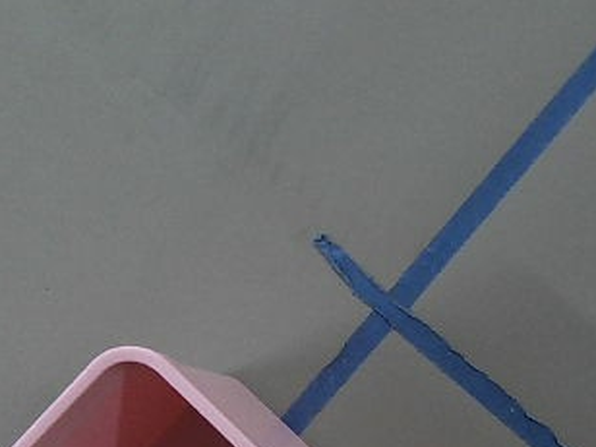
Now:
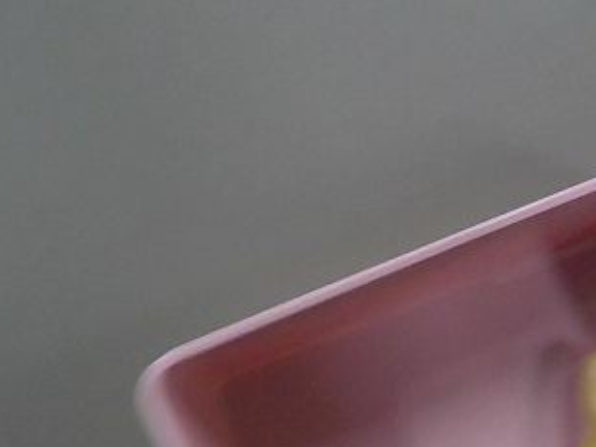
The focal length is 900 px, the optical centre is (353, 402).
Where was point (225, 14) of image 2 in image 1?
out of view
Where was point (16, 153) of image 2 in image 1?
out of view
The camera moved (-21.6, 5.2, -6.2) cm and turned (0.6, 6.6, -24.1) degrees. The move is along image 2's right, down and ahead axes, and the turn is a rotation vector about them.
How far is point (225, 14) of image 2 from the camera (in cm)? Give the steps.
In image 1: out of view, so can't triangulate
Depth ≈ 38.5 cm
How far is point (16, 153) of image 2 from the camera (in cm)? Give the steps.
In image 1: out of view, so can't triangulate
Depth ≈ 38.6 cm
